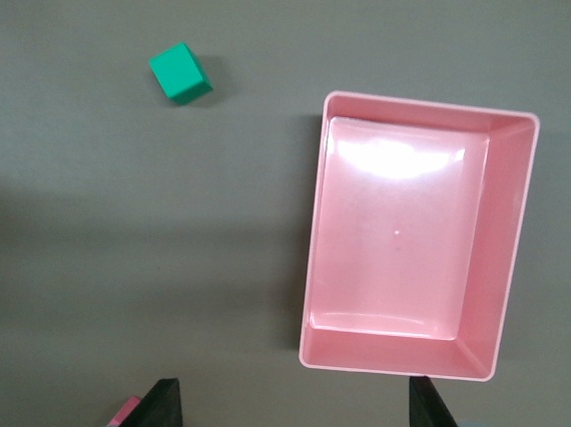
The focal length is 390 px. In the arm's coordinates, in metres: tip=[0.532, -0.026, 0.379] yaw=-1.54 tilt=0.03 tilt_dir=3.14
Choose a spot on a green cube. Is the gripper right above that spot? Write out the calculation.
Green cube: pixel (181, 72)
Spot straight below the gripper: (309, 257)
Gap right in the image ≈ -0.150 m
Gap up in the image ≈ 0.217 m
Image right, in the arm's axes = (cos(yaw), sin(yaw)) = (cos(-1.54), sin(-1.54)) = (0.031, -1.000)
Image up, in the arm's axes = (-sin(yaw), cos(yaw)) = (1.000, 0.031)
Move = gap right × image right + gap up × image up = -0.150 × (0.031, -1.000) + 0.217 × (1.000, 0.031) = (0.212, 0.157) m
Goal = tip + move = (0.532, -0.026) + (0.212, 0.157) = (0.744, 0.131) m
Distance to move = √(0.212² + 0.157²) = 0.264 m
Lined up (within 0.02 m)? 0.264 ≥ 0.02, so no
